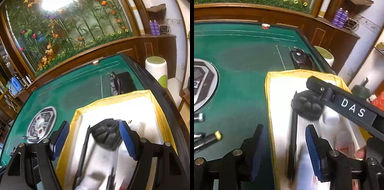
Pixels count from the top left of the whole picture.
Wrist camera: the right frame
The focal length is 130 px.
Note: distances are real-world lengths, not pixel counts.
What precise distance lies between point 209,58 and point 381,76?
138.1 cm

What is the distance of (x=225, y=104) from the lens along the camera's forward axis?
224mm

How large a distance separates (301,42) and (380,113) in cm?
49.8

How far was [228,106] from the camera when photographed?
0.737 ft

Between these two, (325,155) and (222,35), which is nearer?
(325,155)

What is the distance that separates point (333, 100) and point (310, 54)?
14.01 inches

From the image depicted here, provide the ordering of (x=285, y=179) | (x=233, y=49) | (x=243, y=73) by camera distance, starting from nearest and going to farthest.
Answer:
(x=285, y=179), (x=243, y=73), (x=233, y=49)

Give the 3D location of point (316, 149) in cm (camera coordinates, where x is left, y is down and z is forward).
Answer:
(-2.0, 3.9, 8.7)

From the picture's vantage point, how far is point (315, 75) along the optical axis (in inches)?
11.61

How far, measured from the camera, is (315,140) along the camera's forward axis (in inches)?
3.82

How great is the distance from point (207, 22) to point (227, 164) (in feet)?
2.072

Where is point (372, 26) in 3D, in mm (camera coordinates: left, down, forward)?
(-955, -777, 1118)

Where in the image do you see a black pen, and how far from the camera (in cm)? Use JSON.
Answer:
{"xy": [293, 138], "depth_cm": 19.5}

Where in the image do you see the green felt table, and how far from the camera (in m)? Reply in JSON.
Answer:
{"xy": [236, 65], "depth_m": 0.306}

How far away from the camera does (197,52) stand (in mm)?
298

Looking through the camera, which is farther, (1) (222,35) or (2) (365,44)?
(2) (365,44)

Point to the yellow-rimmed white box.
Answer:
(270, 106)

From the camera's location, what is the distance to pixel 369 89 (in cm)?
121.0

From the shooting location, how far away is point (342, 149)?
0.197m

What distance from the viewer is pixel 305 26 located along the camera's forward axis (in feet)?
4.085
